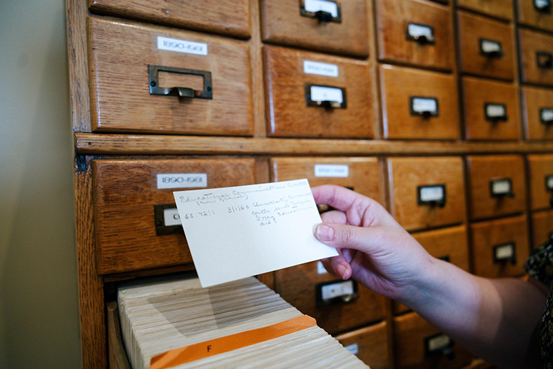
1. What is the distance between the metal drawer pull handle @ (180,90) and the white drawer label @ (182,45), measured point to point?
61 millimeters or so.
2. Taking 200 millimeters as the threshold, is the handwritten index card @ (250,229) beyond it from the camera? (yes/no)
Yes.
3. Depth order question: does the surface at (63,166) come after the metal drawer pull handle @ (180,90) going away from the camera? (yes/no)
Yes.
